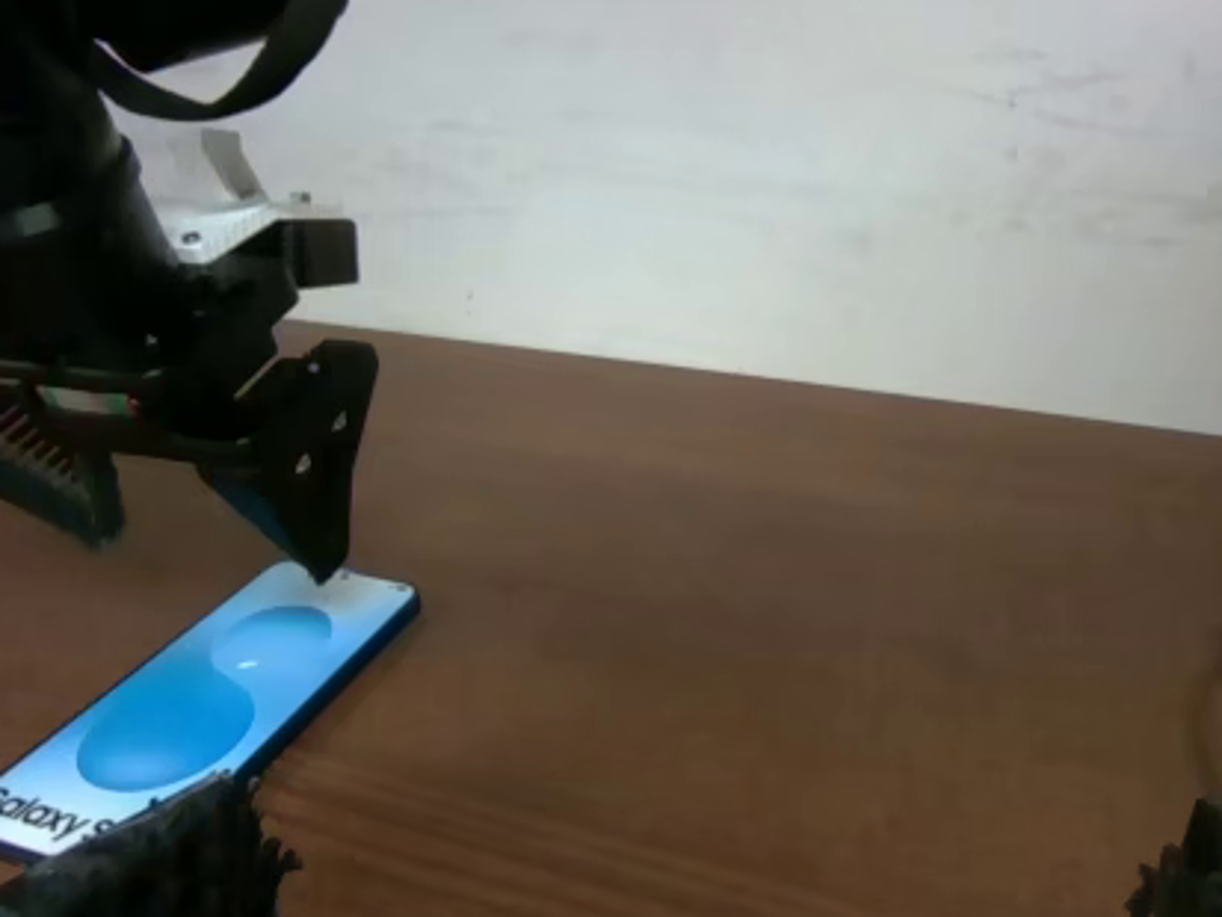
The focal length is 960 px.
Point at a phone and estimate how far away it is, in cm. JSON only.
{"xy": [196, 720], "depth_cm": 33.5}
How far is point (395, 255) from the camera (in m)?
0.67
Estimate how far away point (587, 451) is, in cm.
54.2
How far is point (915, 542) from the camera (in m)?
0.47
